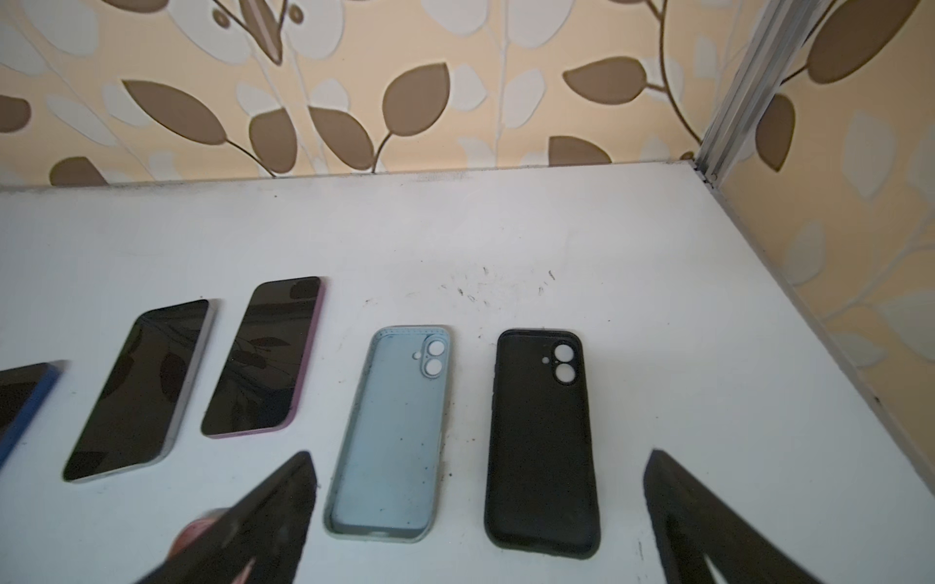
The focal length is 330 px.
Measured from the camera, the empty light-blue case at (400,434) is 25 centimetres away.
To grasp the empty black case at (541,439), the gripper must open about 7 centimetres.
